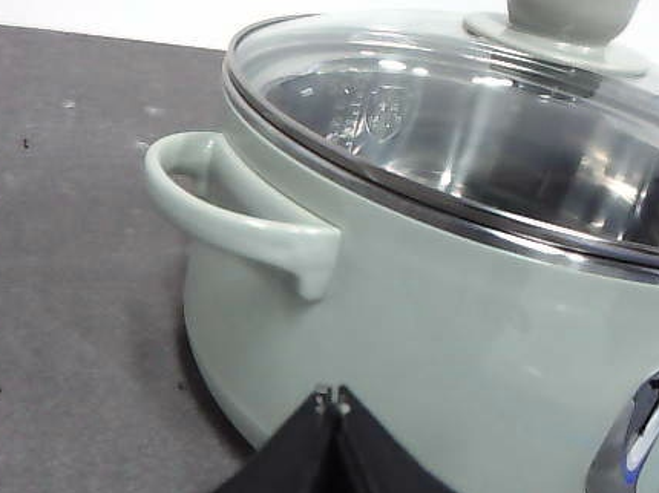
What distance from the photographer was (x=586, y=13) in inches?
9.78

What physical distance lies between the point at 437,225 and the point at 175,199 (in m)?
0.08

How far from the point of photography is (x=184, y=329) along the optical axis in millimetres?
341

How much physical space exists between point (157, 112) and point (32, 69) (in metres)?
0.12

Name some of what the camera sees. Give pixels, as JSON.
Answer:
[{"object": "side handle", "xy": [238, 208]}]

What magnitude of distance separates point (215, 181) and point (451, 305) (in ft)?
0.31

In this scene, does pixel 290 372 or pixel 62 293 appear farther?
pixel 62 293

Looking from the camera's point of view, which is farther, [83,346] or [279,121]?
[83,346]

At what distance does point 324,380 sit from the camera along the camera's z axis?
0.745 feet

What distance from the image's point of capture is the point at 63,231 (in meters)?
0.40

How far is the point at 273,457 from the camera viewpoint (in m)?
0.10

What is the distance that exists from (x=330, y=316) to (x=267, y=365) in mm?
39

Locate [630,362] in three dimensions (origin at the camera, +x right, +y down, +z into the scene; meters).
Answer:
(0.086, 0.033, 0.199)

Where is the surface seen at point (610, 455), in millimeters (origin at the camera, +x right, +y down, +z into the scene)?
(86, 64, 212)

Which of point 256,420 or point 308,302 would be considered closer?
point 308,302

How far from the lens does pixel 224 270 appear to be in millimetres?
251

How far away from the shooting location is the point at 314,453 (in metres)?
0.10

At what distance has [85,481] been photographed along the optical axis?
0.26 m
